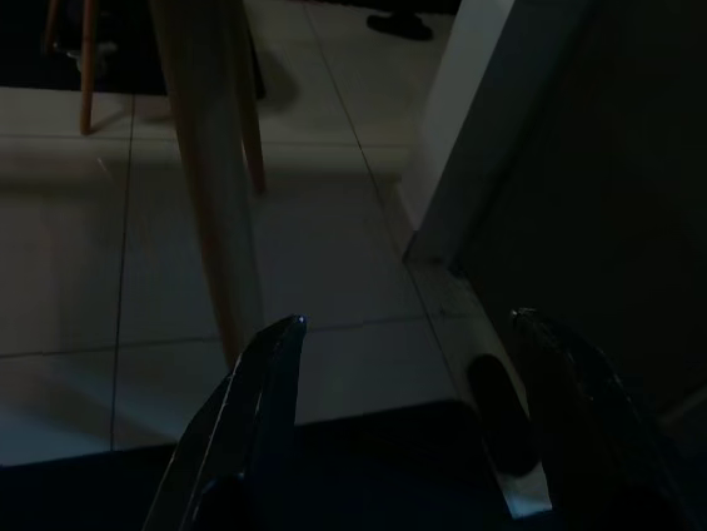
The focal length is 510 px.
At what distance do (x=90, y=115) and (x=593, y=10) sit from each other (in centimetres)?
104.3

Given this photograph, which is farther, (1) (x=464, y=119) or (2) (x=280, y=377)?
(1) (x=464, y=119)

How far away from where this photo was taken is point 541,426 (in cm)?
9.4

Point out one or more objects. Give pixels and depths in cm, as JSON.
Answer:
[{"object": "wooden leg", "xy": [208, 167], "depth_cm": 37.4}]

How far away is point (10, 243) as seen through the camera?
2.999ft

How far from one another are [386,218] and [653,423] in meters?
1.097

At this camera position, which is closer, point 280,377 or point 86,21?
point 280,377

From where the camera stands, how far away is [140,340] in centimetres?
85.4

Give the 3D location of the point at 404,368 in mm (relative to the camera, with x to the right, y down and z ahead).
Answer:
(91, 184, 911)

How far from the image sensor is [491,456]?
2.746 feet

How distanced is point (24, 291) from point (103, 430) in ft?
0.985

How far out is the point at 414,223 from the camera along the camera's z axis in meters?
1.028

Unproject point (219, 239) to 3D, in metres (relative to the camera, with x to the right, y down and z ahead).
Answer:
(-0.111, -0.021, 0.417)

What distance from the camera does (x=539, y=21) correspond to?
0.726 m

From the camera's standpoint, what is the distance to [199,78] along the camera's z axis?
330 millimetres

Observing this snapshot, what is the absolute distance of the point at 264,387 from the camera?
0.082m

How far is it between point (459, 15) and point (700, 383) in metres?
0.653

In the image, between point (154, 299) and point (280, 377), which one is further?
point (154, 299)
